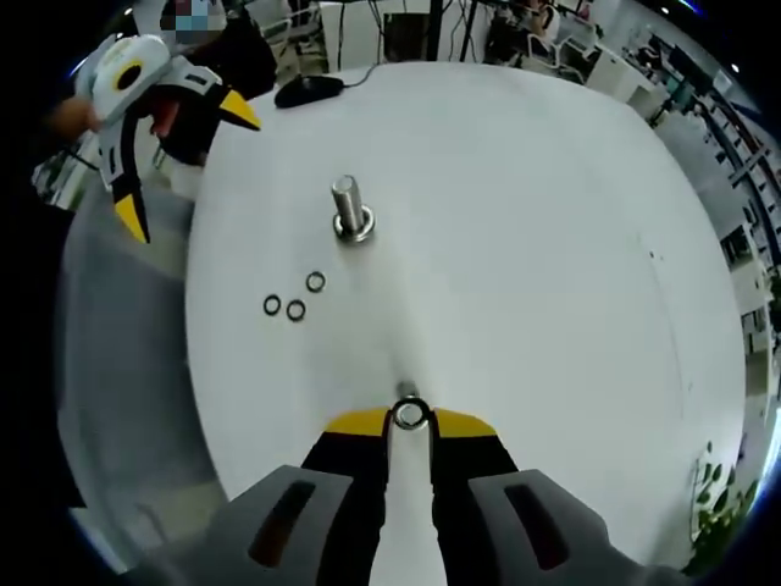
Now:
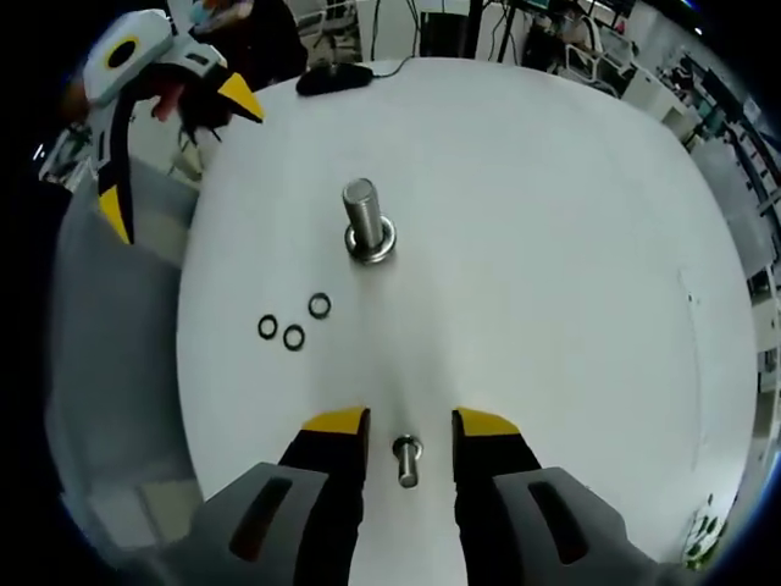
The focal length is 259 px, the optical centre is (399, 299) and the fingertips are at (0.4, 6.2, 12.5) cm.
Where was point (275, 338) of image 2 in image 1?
[279, 313]
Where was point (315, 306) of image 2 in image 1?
[312, 283]
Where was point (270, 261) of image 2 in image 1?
[268, 250]
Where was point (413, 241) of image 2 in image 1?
[391, 222]
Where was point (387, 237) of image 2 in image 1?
[367, 221]
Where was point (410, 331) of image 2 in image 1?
[393, 296]
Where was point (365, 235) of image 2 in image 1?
[349, 220]
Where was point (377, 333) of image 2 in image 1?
[366, 300]
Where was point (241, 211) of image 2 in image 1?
[238, 211]
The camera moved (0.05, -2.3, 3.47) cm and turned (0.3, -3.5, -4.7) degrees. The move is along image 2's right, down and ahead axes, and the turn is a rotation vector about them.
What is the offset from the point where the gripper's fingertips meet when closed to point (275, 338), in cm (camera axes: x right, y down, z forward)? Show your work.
Same point in image 1: (279, 313)
Lens distortion: too large to triangulate
Depth: about 17.6 cm
Right of the camera: about -9.2 cm
Down from the camera: about 3.0 cm
From the fingertips = (right, down, depth) - fingertips = (-9.2, 3.0, 17.6) - (0.4, 6.2, 12.5) = (-9.6, -3.2, 5.1) cm
Between the fingers? no
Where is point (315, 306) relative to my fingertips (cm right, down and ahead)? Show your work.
Same point in image 1: (312, 283)
Lens distortion: small
Corrected for the turn = (312, 283) rotated by (-0.3, 3.5, 4.7) degrees = (331, 278)
Parallax in y = 278 - 306 = -28 px
Pixels from centre = 278 - 299 = -21 px
Depth = (focal length * move down - pixels from centre * move ahead) / parallax = (259 * (-2.3) - (-21) * 3.47) / (-28) = (-595.7 - (-72.87)) / (-28) = -522.83 / (-28) = 18.7 cm
Right of the camera: about -6.3 cm
Down from the camera: about 0.6 cm
From the fingertips = (right, down, depth) - fingertips = (-6.3, 0.6, 18.7) - (0.4, 6.2, 12.5) = (-6.7, -5.6, 6.2) cm
Between the fingers? no
